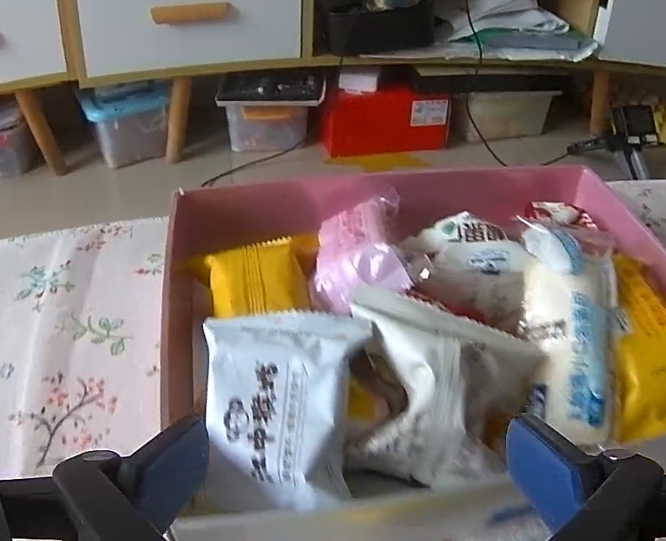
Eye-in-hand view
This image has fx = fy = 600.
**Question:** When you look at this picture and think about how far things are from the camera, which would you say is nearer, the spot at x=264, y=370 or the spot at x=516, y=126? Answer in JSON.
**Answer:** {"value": "spot at x=264, y=370"}

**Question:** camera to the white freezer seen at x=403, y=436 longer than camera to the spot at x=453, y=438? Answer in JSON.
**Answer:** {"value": null}

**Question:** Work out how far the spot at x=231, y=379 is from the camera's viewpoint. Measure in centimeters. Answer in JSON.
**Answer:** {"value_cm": 20.7}

